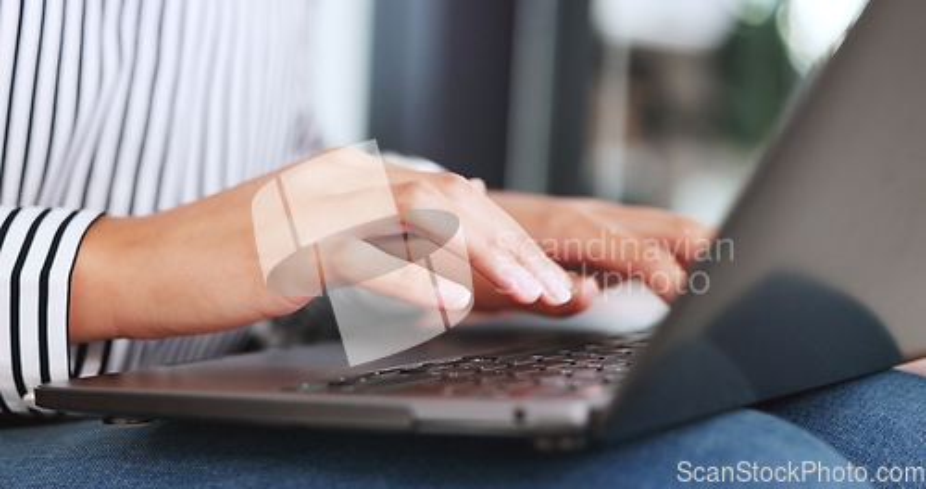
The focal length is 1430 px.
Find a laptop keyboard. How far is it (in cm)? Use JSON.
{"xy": [499, 375], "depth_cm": 62.3}
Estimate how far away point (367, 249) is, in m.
0.713
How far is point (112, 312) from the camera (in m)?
0.724
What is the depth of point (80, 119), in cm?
88.6
